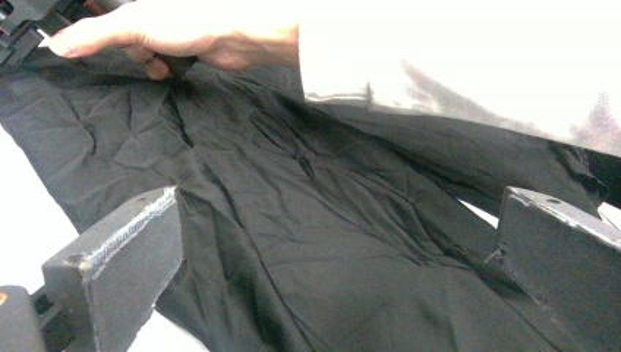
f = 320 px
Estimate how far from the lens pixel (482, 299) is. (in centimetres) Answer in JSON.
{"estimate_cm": 16.3}
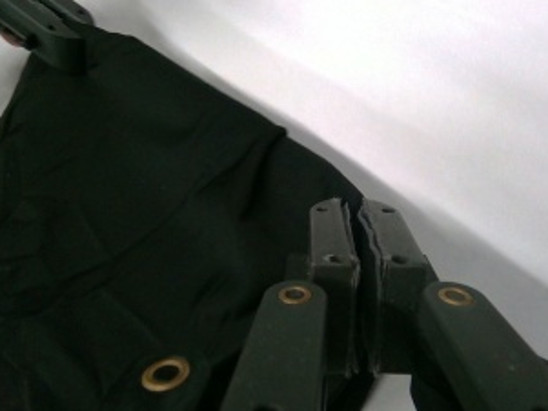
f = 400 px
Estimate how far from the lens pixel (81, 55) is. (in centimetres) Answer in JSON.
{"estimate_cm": 19.6}
